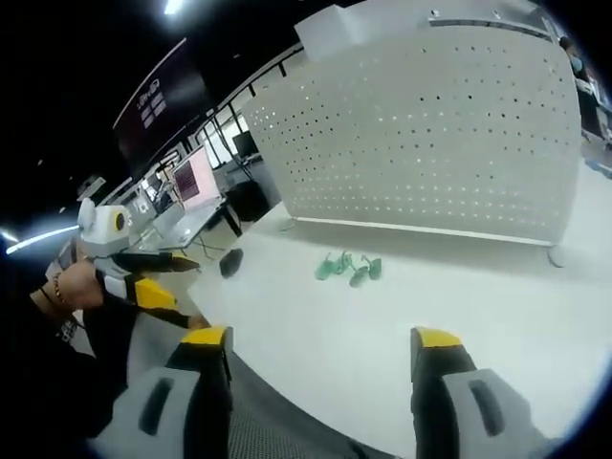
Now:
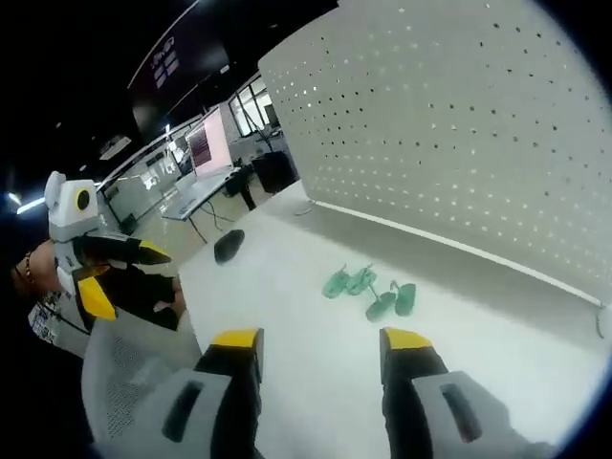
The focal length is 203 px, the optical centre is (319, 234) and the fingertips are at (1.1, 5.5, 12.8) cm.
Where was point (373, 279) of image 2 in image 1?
[350, 260]
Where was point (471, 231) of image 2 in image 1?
[434, 217]
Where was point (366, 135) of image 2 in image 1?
[339, 161]
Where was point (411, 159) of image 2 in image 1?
[380, 172]
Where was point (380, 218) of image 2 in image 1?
[354, 221]
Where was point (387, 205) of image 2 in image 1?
[361, 210]
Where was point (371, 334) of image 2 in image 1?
[356, 297]
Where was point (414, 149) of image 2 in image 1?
[382, 164]
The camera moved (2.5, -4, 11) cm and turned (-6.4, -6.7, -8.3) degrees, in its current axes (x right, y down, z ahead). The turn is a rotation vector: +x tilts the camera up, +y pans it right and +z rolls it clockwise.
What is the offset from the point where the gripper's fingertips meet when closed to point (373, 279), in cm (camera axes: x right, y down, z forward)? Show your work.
Same point in image 1: (350, 260)
Lens distortion: small
Corrected for the turn = (350, 260) rotated by (6.4, 6.7, 8.3) degrees = (372, 244)
Parallax in y = 244 − 279 = -35 px
Pixels from centre = 244 − 234 = 10 px
Depth = (focal length × move down − pixels from centre × move ahead) ÷ parallax = (203 × (-4) − 10 × 11) ÷ (-35) = (-812 − 110) ÷ (-35) = -922 ÷ (-35) = 26.3 cm
Right of the camera ≈ 7.2 cm
Down from the camera ≈ 6.1 cm
Offset = (right, down, depth) − fingertips = (7.2, 6.1, 26.3) − (1.1, 5.5, 12.8) = (6.1, 0.6, 13.5) cm
If I closed now, would that point be between the fingertips? no
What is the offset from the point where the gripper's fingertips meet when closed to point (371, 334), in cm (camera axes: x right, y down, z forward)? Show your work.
Same point in image 1: (356, 297)
Lens distortion: too large to triangulate
Depth by eye ≈ 20.9 cm
Right of the camera ≈ 6.0 cm
Down from the camera ≈ 11.5 cm
Offset = (right, down, depth) − fingertips = (6.0, 11.5, 20.9) − (1.1, 5.5, 12.8) = (4.9, 6.0, 8.1) cm
If I closed now, would that point be between the fingertips? no
